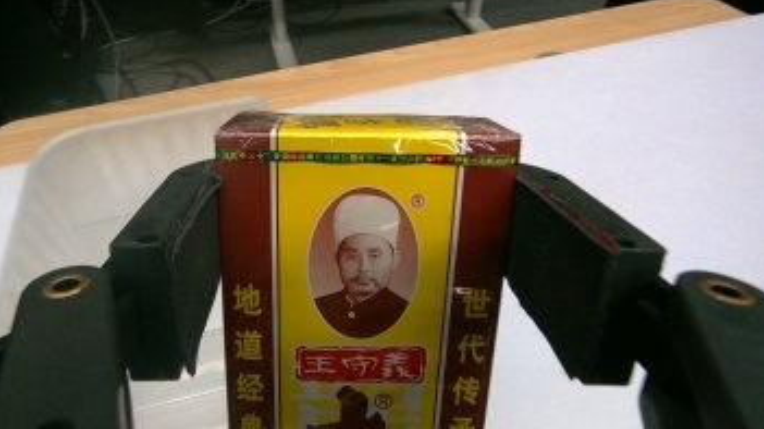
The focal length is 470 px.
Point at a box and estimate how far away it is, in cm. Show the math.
Pixel: (364, 203)
Edge pixels: (223, 270), (501, 270)
Size in pixels = 501 - 223 = 278 px
Physical size ≈ 5.4 cm
Distance = focal length · physical size / size in pixels = 470 · 5.4 / 278 = 9.1 cm
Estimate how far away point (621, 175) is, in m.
0.333
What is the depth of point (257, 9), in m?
1.871
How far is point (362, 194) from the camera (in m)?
0.088
